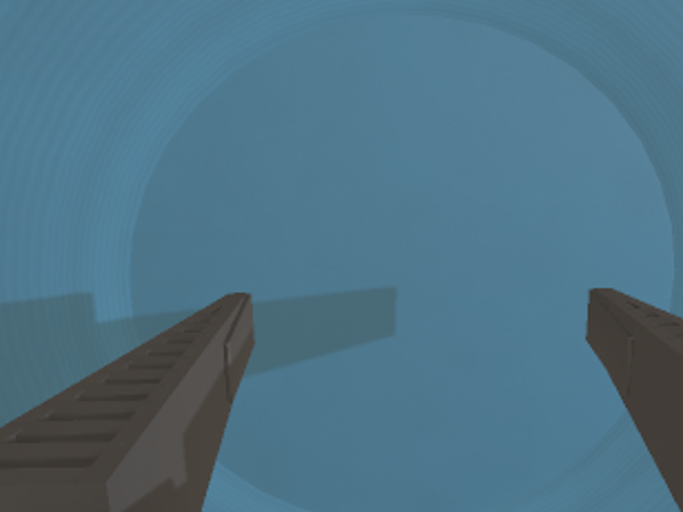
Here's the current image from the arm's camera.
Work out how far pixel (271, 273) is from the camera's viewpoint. 182 mm
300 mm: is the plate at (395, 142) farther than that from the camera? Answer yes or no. No
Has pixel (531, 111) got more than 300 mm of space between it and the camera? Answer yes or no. No
